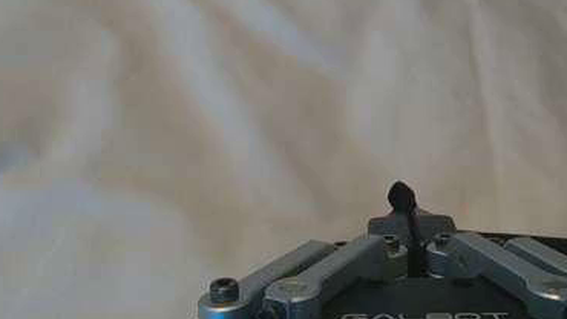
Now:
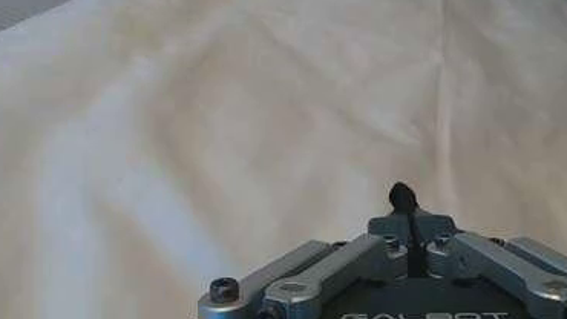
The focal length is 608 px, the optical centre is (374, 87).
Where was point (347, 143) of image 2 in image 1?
out of view
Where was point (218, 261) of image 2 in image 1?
[292, 42]
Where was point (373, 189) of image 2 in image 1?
out of view
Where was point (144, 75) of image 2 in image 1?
out of view
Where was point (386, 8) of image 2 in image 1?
out of view
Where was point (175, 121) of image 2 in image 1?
out of view
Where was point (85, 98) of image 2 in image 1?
out of view
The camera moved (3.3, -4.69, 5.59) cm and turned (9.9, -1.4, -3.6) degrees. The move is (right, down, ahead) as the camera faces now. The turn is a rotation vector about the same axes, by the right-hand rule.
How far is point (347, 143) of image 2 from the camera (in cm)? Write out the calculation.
Same point in image 1: out of view, so can't triangulate
Estimated depth ≈ 38.0 cm
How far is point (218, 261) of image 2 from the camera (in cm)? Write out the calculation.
Same point in image 1: (292, 42)
Lens distortion: small
Corrected for the turn = (292, 42) rotated by (-9.9, 1.4, 3.6) degrees = (307, 143)
Shift in y = 143 - 261 = -118 px
Pixels from centre = 143 - 87 = 56 px
Depth = (focal length · move down - pixels from centre · move ahead) / shift = (608 · (-4.69) - 56 · 5.59) / (-118) = (-2851.52 - 313.04) / (-118) = -3164.56 / (-118) = 26.8 cm
